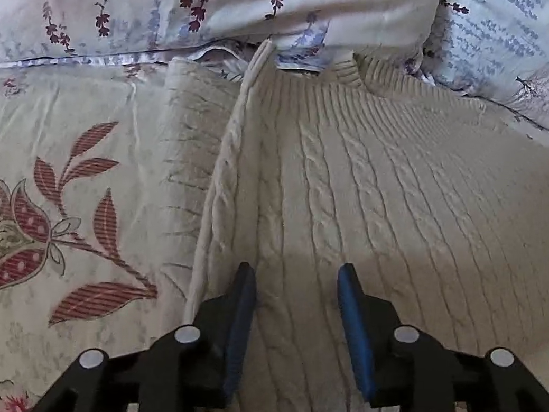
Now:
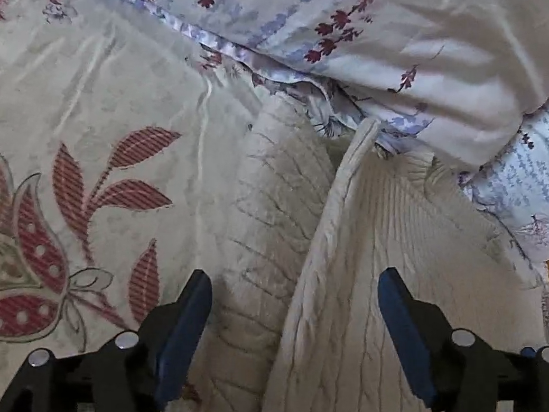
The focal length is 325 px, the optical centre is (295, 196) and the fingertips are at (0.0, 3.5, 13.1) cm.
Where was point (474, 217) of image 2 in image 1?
[449, 99]
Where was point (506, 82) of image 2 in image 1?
out of view
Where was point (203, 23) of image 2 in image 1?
[114, 49]
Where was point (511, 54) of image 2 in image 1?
out of view
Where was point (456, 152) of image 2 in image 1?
[374, 40]
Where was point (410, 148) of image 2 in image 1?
[330, 58]
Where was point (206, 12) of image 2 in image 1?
[108, 39]
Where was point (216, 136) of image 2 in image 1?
[146, 113]
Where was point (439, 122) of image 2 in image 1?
[337, 22]
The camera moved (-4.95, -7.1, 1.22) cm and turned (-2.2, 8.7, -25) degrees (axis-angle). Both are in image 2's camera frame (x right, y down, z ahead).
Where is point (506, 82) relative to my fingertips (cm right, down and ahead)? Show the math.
In image 1: out of view, so can't triangulate
Depth by eye ≈ 19.5 cm
Right of the camera ≈ 15.8 cm
Down from the camera ≈ -8.5 cm
From the fingertips = (right, down, depth) - fingertips = (15.8, -8.5, 19.5) - (0.0, 3.5, 13.1) = (15.8, -12.0, 6.4) cm
Between the fingers? no
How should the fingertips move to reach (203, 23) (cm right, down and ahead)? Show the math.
In image 1: (114, 49)
Lens distortion: too large to triangulate
Depth by eye ≈ 15.6 cm
Right of the camera ≈ -5.1 cm
Down from the camera ≈ -9.5 cm
From the fingertips = (right, down, depth) - fingertips = (-5.1, -9.5, 15.6) - (0.0, 3.5, 13.1) = (-5.1, -13.0, 2.5) cm
Between the fingers? no
